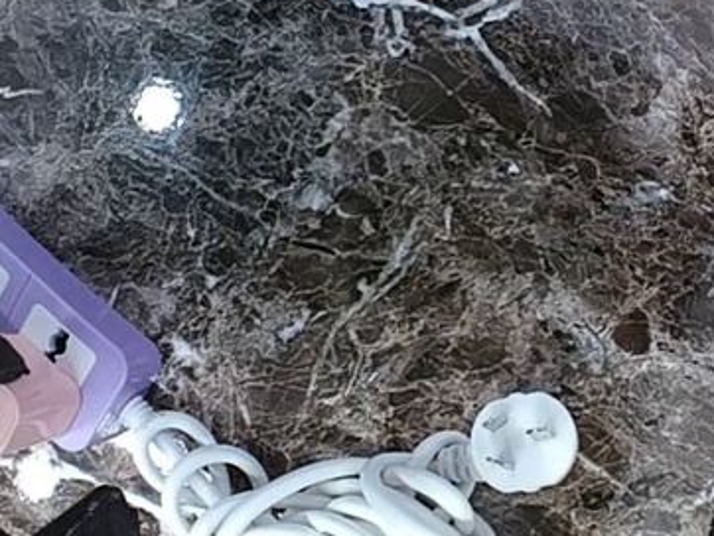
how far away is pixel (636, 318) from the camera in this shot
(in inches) I'd estimate 9.6 inches.
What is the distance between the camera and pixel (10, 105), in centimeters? Looks like 27.9 centimeters.
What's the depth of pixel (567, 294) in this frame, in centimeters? Roughly 24.8 centimeters.
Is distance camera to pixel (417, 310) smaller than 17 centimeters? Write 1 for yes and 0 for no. 0
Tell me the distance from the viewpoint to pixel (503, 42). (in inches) 9.9 inches, roughly.
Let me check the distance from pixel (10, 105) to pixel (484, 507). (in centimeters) Looks like 26.7 centimeters.
